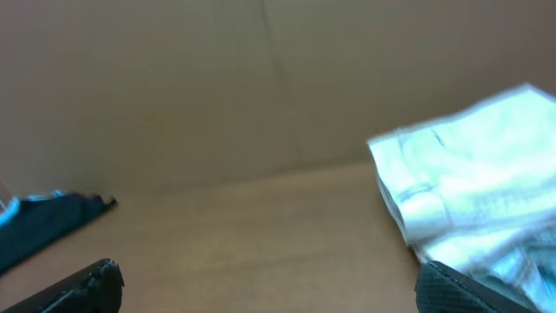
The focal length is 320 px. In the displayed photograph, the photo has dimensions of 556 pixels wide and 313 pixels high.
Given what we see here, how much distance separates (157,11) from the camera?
1.804 feet

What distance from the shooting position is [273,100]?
0.603 m

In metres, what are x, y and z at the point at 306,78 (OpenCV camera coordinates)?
(0.052, -0.142, 0.576)

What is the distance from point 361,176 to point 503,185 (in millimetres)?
281

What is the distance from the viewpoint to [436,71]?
544mm

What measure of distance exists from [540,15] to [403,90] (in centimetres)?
21.5

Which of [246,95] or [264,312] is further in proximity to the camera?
[246,95]

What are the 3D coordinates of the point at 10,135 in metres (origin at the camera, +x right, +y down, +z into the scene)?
(-0.646, -0.051, 0.734)

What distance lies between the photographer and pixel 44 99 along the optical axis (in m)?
0.671

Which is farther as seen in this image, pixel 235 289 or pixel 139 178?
pixel 139 178

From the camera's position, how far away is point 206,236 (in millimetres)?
505

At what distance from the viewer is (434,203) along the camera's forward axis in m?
0.315

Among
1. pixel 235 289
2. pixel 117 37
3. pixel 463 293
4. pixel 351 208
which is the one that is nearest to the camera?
pixel 463 293

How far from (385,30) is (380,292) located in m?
0.407

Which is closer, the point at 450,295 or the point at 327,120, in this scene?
the point at 450,295

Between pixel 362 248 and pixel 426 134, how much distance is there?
188 mm

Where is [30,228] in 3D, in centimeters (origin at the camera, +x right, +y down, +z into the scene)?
(-53.8, 15.7, 66.0)

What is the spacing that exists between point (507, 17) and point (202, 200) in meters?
0.607

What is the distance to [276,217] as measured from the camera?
1.680ft

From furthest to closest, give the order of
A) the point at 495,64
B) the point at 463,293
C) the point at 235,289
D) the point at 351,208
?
the point at 495,64
the point at 351,208
the point at 235,289
the point at 463,293

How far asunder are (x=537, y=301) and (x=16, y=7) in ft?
2.866

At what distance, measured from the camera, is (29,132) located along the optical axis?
72.0 centimetres

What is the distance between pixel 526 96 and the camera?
44.1 centimetres
